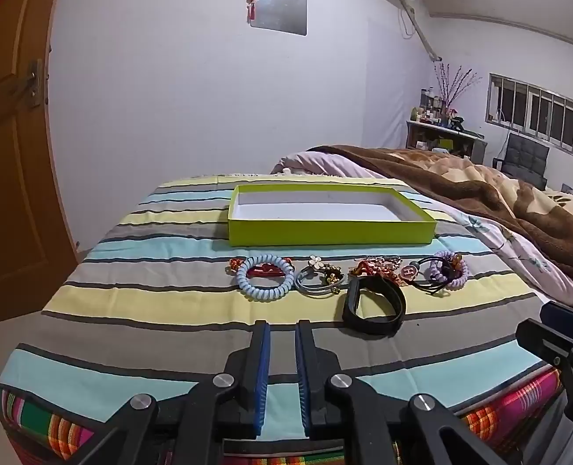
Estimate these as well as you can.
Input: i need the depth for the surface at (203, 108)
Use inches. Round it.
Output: 50 inches
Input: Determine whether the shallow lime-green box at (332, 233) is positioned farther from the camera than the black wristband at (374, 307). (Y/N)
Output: Y
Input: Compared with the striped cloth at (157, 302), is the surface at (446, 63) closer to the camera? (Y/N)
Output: N
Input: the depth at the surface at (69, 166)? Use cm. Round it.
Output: 97 centimeters
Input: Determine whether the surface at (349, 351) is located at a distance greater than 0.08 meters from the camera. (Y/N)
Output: Y
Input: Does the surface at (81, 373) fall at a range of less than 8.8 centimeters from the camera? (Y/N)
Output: N
